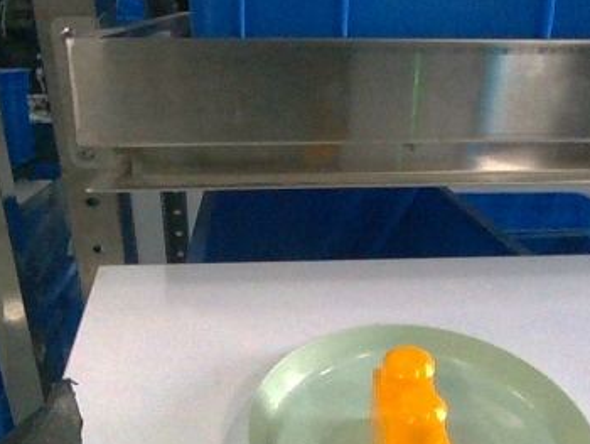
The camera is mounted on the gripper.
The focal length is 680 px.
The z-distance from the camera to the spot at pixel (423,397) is 12.4 inches.
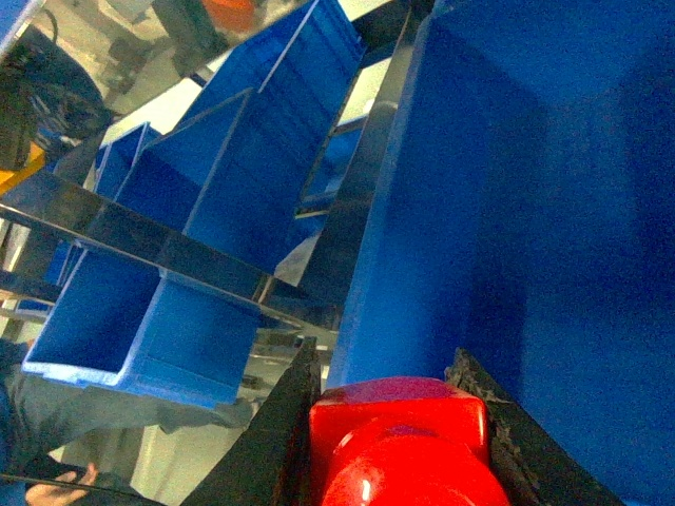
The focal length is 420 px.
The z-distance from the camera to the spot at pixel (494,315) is 16.8 inches.
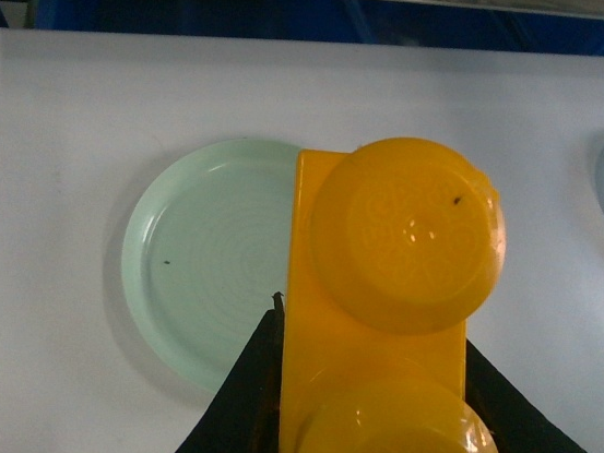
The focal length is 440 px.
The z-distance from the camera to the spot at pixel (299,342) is 2.7 inches.
